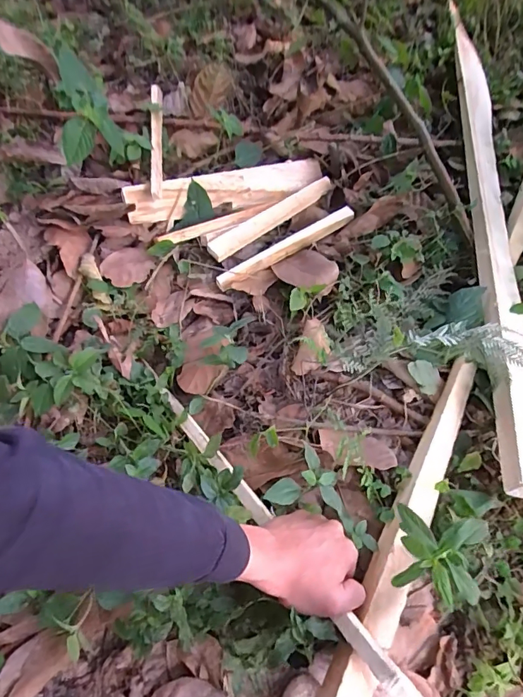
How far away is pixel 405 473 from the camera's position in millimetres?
520

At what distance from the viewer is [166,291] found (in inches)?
27.04

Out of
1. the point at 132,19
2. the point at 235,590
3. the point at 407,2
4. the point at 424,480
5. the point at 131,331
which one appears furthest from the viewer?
the point at 407,2

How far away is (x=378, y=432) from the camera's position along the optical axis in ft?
1.853

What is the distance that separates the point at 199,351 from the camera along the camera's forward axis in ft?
1.977

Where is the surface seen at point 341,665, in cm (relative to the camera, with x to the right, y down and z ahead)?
(7.2, 28.5, 41.4)

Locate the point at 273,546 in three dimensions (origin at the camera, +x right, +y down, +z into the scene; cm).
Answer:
(1.1, 18.6, 43.5)

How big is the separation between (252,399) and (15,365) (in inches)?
12.12

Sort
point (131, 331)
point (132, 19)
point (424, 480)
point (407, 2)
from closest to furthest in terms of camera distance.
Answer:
point (424, 480), point (131, 331), point (132, 19), point (407, 2)

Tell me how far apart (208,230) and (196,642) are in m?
0.536

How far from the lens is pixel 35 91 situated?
0.869 meters

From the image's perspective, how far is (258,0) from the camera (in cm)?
97.2

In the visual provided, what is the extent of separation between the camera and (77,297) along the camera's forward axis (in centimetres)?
66.0

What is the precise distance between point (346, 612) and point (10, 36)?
3.009ft

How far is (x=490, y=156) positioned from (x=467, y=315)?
13.65 inches

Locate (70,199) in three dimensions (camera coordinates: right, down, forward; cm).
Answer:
(-29.8, -23.2, 72.1)

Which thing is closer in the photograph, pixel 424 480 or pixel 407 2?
pixel 424 480

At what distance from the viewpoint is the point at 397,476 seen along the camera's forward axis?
1.713 ft

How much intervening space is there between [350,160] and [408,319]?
0.310m

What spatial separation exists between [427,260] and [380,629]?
0.494 meters

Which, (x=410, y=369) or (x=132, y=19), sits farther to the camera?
(x=132, y=19)

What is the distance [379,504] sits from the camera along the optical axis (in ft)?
1.681

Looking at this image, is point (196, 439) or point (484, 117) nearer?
point (196, 439)
